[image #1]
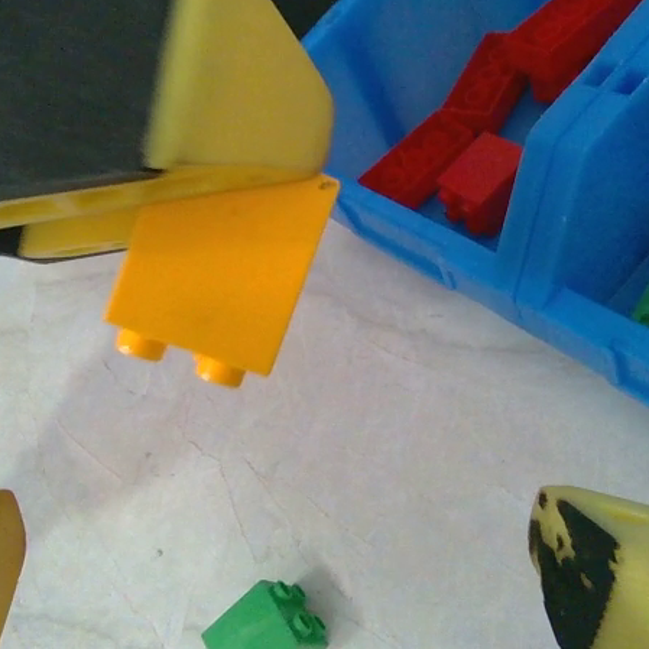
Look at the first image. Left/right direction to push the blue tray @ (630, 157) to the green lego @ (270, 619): left.
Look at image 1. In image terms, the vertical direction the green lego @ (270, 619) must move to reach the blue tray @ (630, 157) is up.
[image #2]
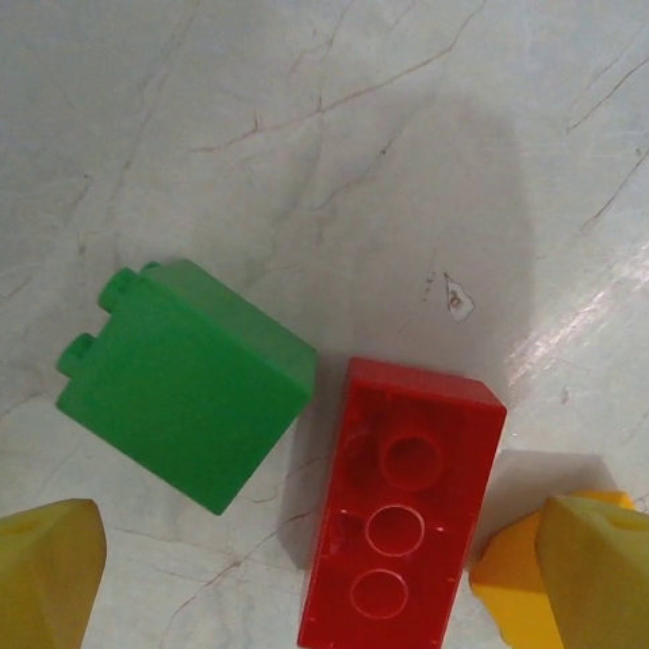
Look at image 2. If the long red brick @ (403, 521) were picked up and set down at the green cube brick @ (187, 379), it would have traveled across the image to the left.
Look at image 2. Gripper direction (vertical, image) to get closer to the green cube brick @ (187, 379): up.
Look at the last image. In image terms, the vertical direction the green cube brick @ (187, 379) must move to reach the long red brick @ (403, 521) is down.
